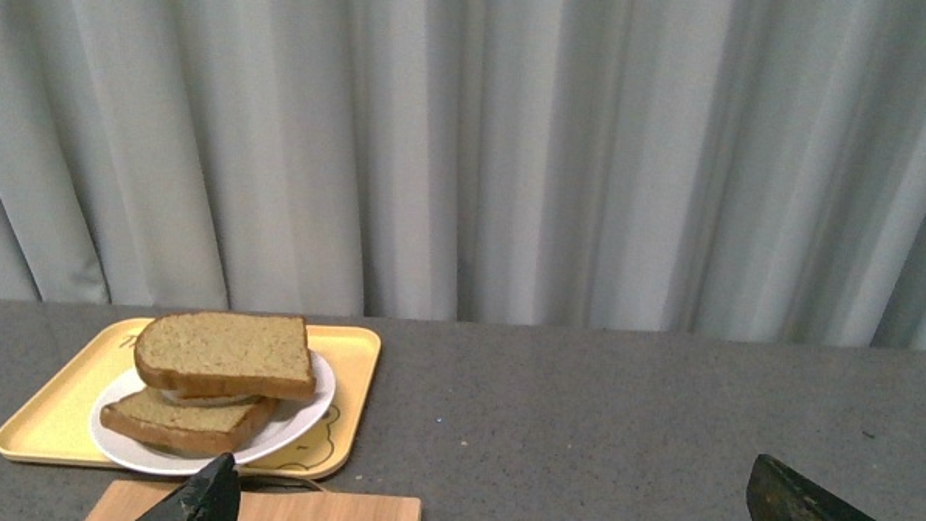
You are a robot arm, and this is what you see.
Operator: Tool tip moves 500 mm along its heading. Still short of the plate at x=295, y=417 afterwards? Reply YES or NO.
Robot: NO
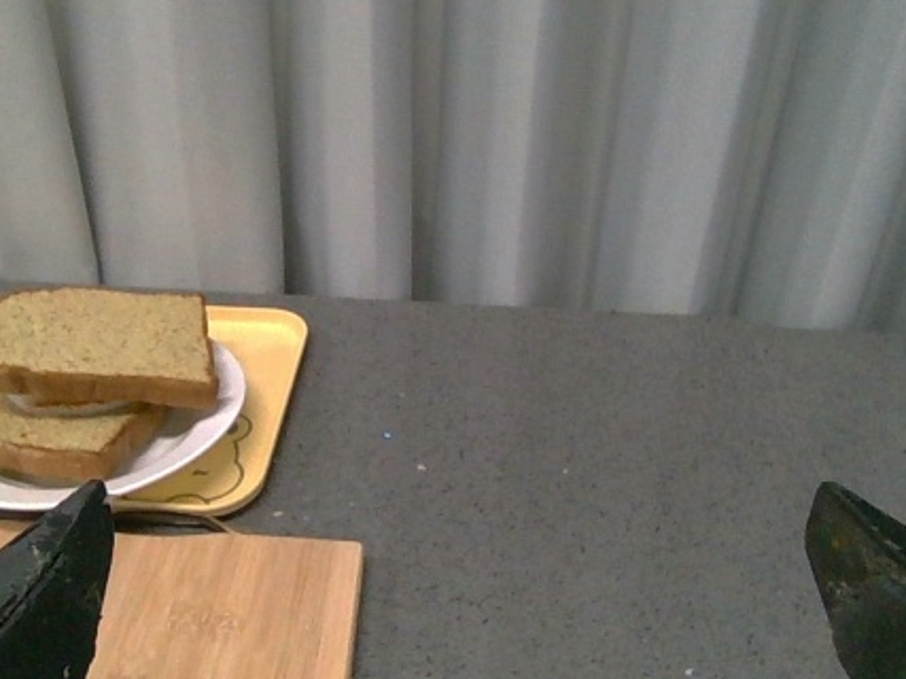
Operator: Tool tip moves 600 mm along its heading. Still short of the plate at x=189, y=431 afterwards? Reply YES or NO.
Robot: NO
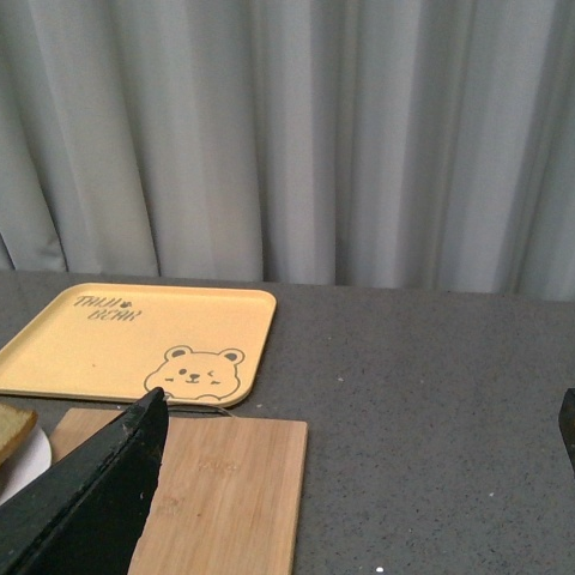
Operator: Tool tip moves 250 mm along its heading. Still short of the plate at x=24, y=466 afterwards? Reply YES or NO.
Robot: NO
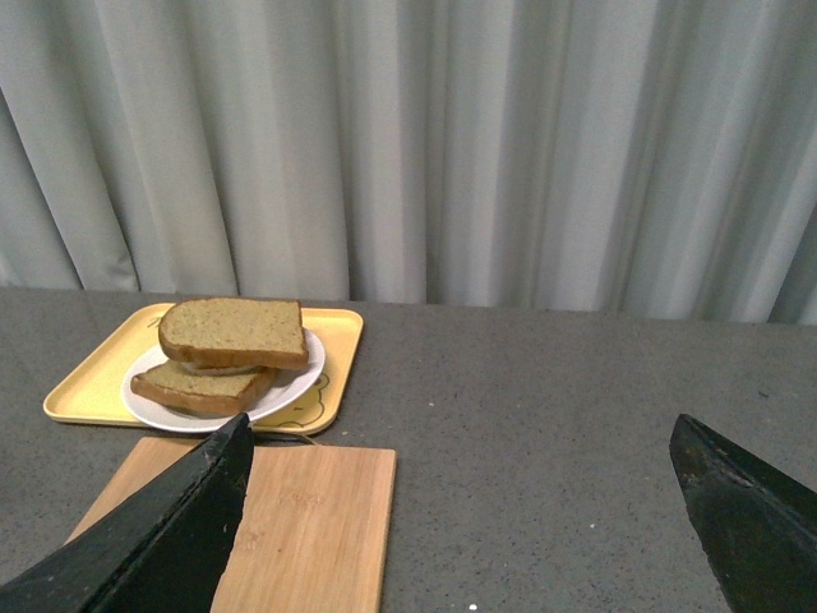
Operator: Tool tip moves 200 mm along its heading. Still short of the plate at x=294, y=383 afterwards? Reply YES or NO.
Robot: YES
